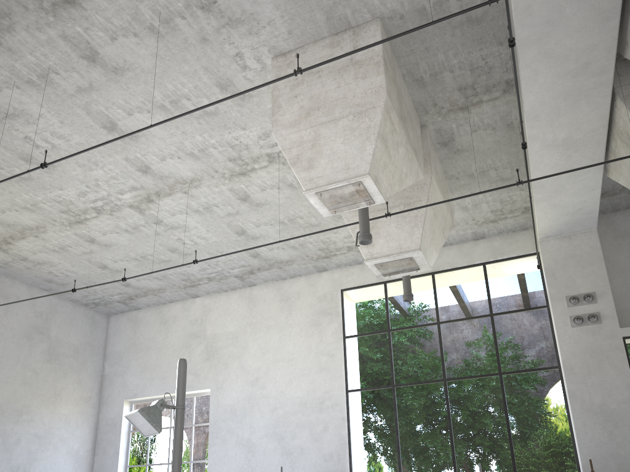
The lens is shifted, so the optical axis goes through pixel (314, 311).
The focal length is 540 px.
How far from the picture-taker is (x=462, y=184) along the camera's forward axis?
13127 millimetres

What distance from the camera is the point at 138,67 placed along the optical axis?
935 centimetres

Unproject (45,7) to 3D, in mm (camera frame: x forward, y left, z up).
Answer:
(8190, 4089, 4612)

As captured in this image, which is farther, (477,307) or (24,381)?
(477,307)

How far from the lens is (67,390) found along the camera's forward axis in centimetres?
1875

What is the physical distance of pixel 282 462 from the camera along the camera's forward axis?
16.3 meters

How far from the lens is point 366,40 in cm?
850

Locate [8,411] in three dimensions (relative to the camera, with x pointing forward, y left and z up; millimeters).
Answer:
(16575, 9388, -3082)

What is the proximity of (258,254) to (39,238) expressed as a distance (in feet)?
20.0

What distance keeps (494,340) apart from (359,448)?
11367 mm

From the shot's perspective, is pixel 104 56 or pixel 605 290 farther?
pixel 605 290

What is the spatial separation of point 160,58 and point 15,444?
13.0 metres

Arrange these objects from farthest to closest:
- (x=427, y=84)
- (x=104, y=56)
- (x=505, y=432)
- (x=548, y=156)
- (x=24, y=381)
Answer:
(x=505, y=432), (x=24, y=381), (x=548, y=156), (x=427, y=84), (x=104, y=56)

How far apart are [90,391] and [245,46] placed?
14724 mm

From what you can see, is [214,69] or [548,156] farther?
[548,156]

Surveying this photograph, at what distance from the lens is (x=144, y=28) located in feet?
28.2

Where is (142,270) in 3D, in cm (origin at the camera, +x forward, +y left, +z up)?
(1724, 550, 131)

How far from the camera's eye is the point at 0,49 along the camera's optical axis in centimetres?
891

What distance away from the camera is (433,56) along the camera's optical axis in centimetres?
933

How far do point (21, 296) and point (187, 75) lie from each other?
11.5 metres

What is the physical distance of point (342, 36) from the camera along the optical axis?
8.72m

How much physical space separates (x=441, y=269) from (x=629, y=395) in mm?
5976

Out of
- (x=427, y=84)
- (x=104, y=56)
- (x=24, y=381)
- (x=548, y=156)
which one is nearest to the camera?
(x=104, y=56)
